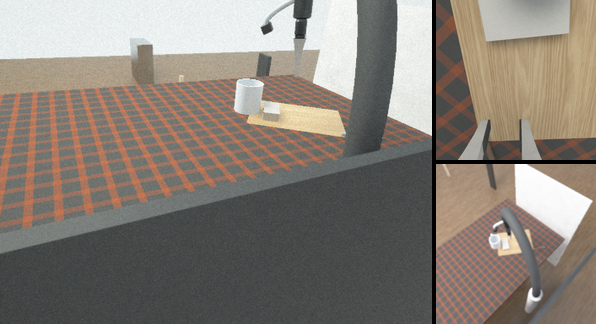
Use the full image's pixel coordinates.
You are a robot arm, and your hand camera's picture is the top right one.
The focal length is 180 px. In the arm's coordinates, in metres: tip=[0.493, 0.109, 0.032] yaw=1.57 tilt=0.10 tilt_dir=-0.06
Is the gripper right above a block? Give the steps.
Block: at (524, 18)
Going straight down, the gripper lands at: (511, 53)
Error right in the picture: about 0.015 m
Error up in the picture: about 0.049 m
Picture right, in the arm's axes = (cos(yaw), sin(yaw)) = (cos(1.57), sin(1.57)) = (0.001, 1.000)
Picture up, in the arm's axes = (-sin(yaw), cos(yaw)) = (-1.000, 0.001)
Move = error right * picture right + error up * picture up = 0.015 * (0.001, 1.000) + 0.049 * (-1.000, 0.001) = (-0.049, 0.015) m
New position = tip + move = (0.493, 0.109) + (-0.049, 0.015) = (0.444, 0.124) m
Length of the move = sqrt((-0.049)^2 + 0.015^2) = 0.051 m
Lined up (within 0.02 m)? 0.051 >= 0.02, so no
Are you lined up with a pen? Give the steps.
Pen: at (490, 152)
Going straight down, the gripper lands at: (511, 53)
Error right in the picture: about -0.041 m
Error up in the picture: about -0.182 m
Picture right, in the arm's axes = (cos(yaw), sin(yaw)) = (cos(1.57), sin(1.57)) = (0.001, 1.000)
Picture up, in the arm's axes = (-sin(yaw), cos(yaw)) = (-1.000, 0.001)
Move = error right * picture right + error up * picture up = -0.041 * (0.001, 1.000) + (-0.182) * (-1.000, 0.001) = (0.182, -0.041) m
New position = tip + move = (0.493, 0.109) + (0.182, -0.041) = (0.675, 0.068) m
Length of the move = sqrt(0.182^2 + (-0.041)^2) = 0.187 m
Lined up (within 0.02 m)? 0.187 >= 0.02, so no
